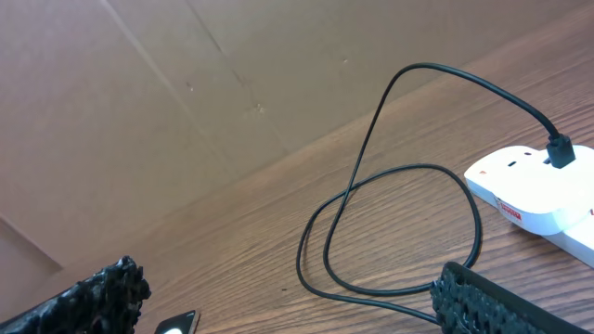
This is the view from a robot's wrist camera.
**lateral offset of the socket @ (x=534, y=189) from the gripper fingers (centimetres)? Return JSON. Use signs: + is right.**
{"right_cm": 17.0}

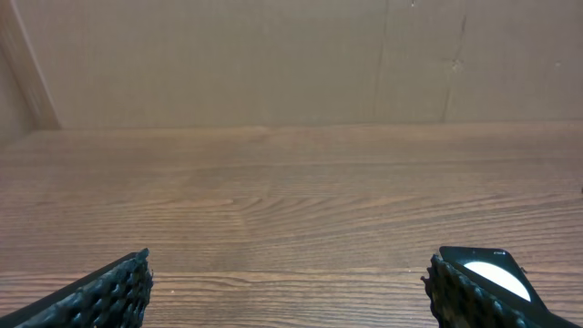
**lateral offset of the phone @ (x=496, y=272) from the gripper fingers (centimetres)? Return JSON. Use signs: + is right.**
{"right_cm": 19.8}

